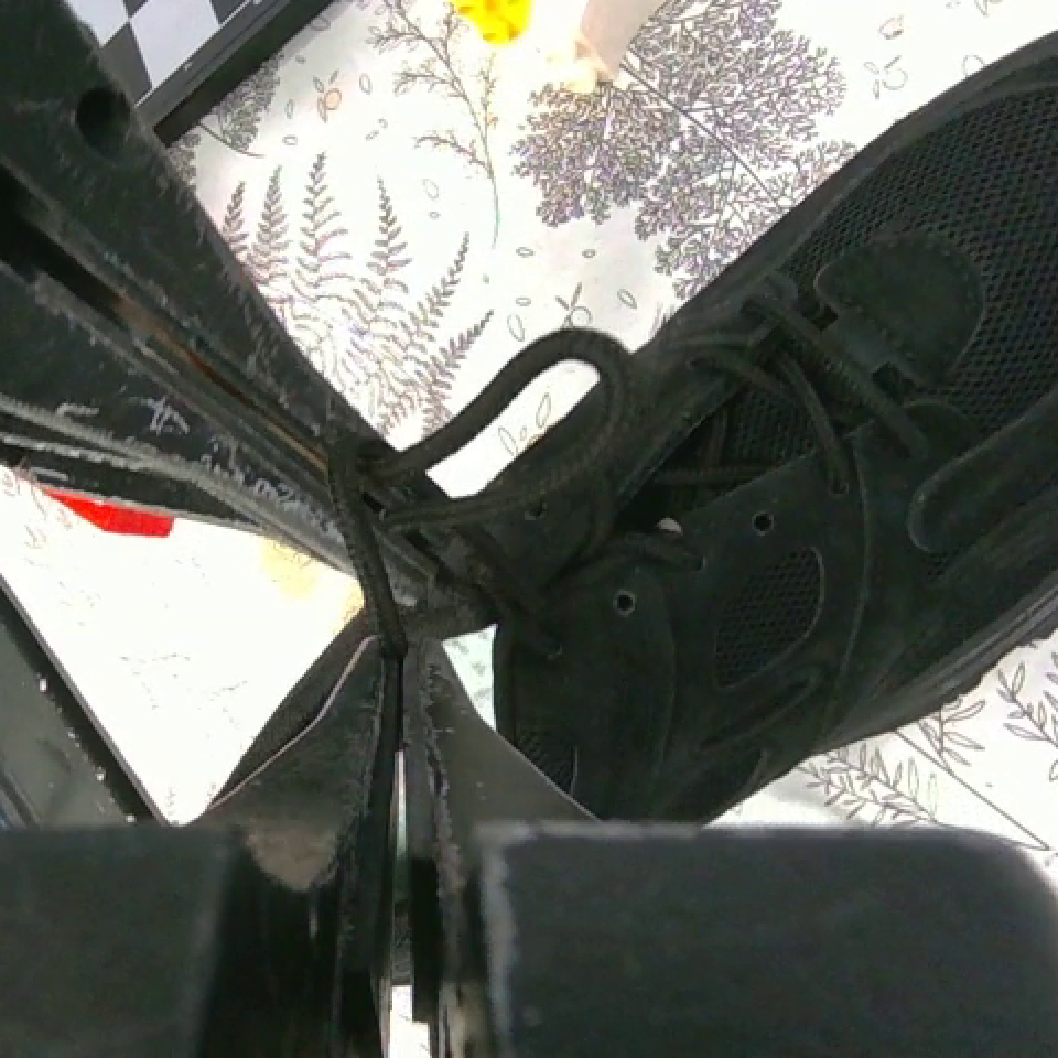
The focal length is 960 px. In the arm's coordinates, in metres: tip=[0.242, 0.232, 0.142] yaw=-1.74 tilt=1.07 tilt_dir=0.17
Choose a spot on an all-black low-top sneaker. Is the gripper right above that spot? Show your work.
All-black low-top sneaker: at (926, 395)
Where the gripper would land: (495, 653)
Error right in the picture ≈ 0.072 m
Error up in the picture ≈ 0.046 m
Picture right, in the arm's axes = (cos(yaw), sin(yaw)) = (cos(-1.74), sin(-1.74)) = (-0.168, -0.986)
Picture up, in the arm's axes = (-sin(yaw), cos(yaw)) = (0.986, -0.168)
Move = error right * picture right + error up * picture up = 0.072 * (-0.168, -0.986) + 0.046 * (0.986, -0.168) = (0.033, -0.079) m
New position = tip + move = (0.242, 0.232) + (0.033, -0.079) = (0.275, 0.153) m
Distance to move = sqrt(0.033^2 + (-0.079)^2) = 0.086 m
Lined up (within 0.02 m)? 0.086 >= 0.02, so no
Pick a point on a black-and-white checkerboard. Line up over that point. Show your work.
Black-and-white checkerboard: at (181, 45)
Where the gripper would land: (495, 653)
Error right in the picture ≈ -0.164 m
Error up in the picture ≈ 0.222 m
Picture right, in the arm's axes = (cos(yaw), sin(yaw)) = (cos(-1.74), sin(-1.74)) = (-0.168, -0.986)
Picture up, in the arm's axes = (-sin(yaw), cos(yaw)) = (0.986, -0.168)
Move = error right * picture right + error up * picture up = -0.164 * (-0.168, -0.986) + 0.222 * (0.986, -0.168) = (0.246, 0.124) m
New position = tip + move = (0.242, 0.232) + (0.246, 0.124) = (0.488, 0.356) m
Distance to move = sqrt(0.246^2 + 0.124^2) = 0.275 m
Lined up already (within 0.02 m)? 0.275 >= 0.02, so no
